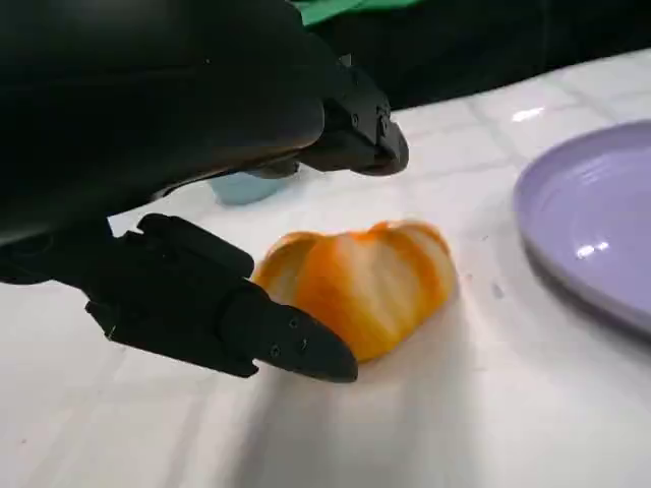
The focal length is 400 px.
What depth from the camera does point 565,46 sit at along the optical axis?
1.919 ft

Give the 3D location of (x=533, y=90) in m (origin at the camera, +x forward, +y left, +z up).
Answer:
(0.421, -0.215, 0.165)

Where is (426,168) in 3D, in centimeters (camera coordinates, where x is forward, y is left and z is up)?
(33.5, -8.0, 6.5)

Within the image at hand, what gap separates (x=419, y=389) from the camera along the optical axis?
0.559ft

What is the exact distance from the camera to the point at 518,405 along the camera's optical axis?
0.154 meters

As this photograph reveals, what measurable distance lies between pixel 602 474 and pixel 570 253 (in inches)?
4.36

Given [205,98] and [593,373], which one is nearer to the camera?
[205,98]

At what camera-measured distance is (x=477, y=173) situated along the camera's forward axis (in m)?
0.308

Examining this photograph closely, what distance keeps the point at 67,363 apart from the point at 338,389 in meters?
0.171

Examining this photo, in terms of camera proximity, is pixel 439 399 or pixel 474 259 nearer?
pixel 439 399

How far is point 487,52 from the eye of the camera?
0.593 m

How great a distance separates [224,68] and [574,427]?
162mm

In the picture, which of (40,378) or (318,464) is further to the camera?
(40,378)

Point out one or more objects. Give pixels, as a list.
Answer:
- roll (361, 286)

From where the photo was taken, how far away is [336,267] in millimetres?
160

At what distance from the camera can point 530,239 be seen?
0.650 feet

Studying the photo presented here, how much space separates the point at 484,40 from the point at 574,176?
441 millimetres

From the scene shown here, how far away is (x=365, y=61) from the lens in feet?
1.959
